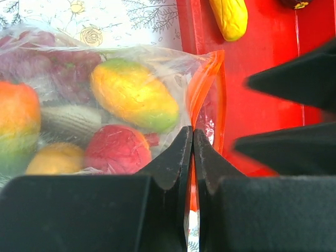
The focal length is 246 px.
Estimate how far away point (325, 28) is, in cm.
43.4
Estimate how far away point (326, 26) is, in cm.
43.3
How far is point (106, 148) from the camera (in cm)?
22.6
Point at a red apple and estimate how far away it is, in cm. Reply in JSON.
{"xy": [117, 148], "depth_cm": 22.7}
